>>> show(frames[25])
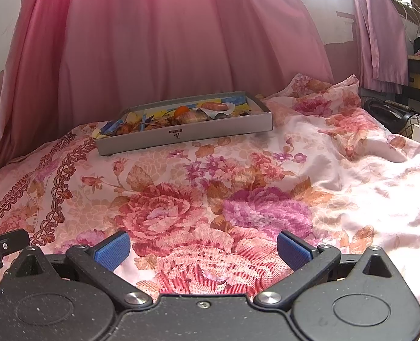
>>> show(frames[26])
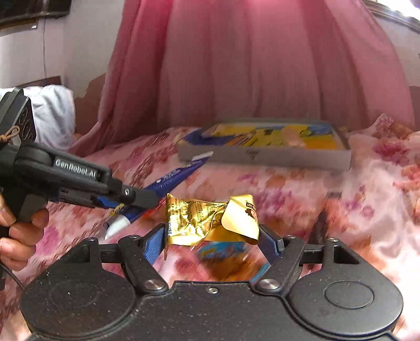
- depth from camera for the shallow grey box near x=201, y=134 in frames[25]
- 41.1 centimetres
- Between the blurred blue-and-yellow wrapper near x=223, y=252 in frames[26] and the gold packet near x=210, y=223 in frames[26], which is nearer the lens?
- The gold packet
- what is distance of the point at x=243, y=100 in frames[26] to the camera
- 64.7 centimetres
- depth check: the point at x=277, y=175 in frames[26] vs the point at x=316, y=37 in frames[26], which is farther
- The point at x=316, y=37 in frames[26]
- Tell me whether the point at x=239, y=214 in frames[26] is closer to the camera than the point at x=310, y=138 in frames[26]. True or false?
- True
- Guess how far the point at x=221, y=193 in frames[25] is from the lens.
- 35.4 centimetres
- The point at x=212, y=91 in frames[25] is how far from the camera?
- 71.3 centimetres
